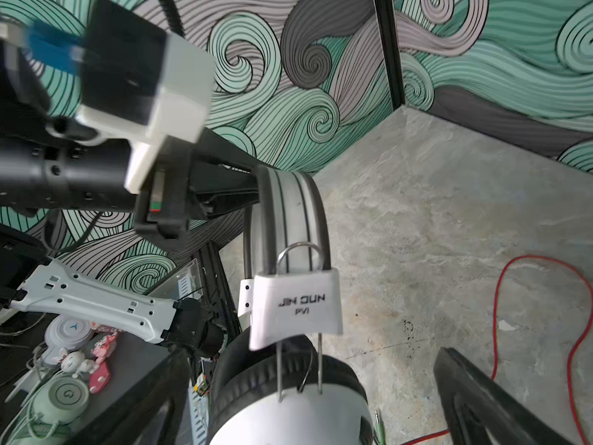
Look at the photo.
Can you tell me which is farther away, the spot at (x=365, y=372) or the spot at (x=405, y=257)? Tell me briefly.

The spot at (x=405, y=257) is further away.

The spot at (x=303, y=144) is how far from the camera? In cm, please. Tell me briefly.

I'd say 75.8 centimeters.

How far is the spot at (x=182, y=343) located from the spot at (x=71, y=221)? In cm, please. Tell me briefly.

Best guess: 41.9 centimeters.

Give me the depth of the spot at (x=281, y=213). In cm, please. Tell me briefly.

Roughly 13.5 centimeters.

When you look at this photo, can you tell me which of the two, the spot at (x=182, y=343) or the spot at (x=504, y=138), is positioned farther away from the camera that took it? Tell me briefly.

The spot at (x=504, y=138) is further away.

